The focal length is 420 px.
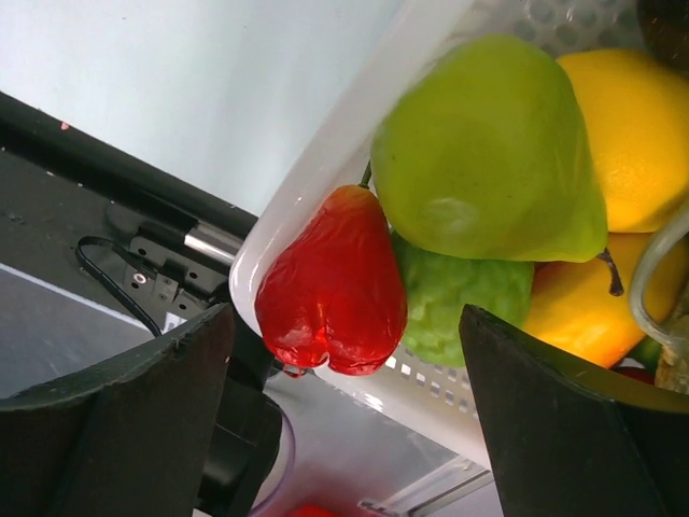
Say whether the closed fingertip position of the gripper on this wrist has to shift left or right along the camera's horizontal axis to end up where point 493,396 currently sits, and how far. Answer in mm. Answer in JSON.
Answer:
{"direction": "right", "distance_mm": 40}

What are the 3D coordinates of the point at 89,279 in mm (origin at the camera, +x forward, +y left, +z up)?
(347, 216, -15)

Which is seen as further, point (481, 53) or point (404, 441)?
point (404, 441)

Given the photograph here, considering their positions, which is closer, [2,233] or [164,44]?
[164,44]

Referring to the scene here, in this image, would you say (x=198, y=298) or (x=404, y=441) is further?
(x=404, y=441)

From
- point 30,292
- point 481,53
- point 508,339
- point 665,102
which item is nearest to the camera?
point 508,339

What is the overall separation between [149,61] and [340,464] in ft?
1.451

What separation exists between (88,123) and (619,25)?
292 millimetres

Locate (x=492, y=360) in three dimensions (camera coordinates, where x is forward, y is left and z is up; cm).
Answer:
(11.4, -3.9, -2.7)

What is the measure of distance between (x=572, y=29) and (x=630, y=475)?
0.190 metres

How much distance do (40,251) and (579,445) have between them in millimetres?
395

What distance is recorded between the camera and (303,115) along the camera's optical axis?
0.235 meters

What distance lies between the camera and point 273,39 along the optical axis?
21.2 centimetres

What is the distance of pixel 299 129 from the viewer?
0.241 meters

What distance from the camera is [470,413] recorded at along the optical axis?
0.226 metres

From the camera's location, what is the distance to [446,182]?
128 millimetres

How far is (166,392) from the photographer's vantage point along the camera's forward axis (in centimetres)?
9.3

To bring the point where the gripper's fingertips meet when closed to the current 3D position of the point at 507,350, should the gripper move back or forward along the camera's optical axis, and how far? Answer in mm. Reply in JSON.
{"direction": "back", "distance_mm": 46}

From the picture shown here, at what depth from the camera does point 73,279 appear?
13.82 inches

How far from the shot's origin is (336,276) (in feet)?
0.480

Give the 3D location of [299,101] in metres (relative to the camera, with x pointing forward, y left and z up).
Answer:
(0.231, 0.027, 0.087)

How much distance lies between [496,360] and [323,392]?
31.3cm

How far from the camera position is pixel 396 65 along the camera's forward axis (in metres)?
0.117

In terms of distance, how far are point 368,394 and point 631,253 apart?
0.133 metres

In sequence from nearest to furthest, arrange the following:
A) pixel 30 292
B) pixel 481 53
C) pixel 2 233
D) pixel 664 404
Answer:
pixel 664 404, pixel 481 53, pixel 2 233, pixel 30 292

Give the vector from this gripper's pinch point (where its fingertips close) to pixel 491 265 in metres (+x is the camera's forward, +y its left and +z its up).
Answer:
(0.017, -0.057, 0.015)

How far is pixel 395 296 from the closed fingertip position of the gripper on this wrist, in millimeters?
19
